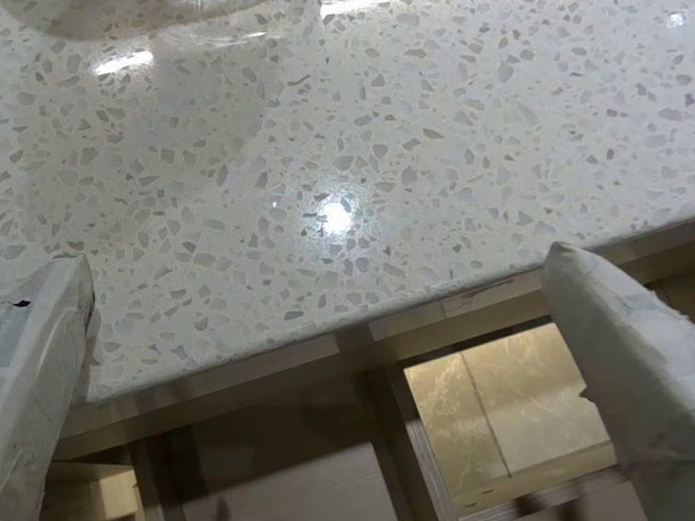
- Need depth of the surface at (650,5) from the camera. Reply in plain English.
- Roughly 19.1 centimeters.
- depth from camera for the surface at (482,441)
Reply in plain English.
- Close to 73.3 centimeters.
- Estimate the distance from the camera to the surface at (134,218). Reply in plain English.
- Close to 15.1 centimeters.
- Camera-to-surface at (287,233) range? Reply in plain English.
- It's 15.5 centimeters away.
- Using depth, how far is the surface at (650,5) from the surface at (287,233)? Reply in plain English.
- Roughly 12.9 centimeters.
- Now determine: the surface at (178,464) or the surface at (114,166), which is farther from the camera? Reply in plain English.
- The surface at (178,464) is the farther one.
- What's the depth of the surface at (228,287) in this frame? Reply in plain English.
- 14.8 centimeters.
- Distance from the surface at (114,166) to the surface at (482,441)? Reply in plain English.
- Straight line: 66.6 centimeters.
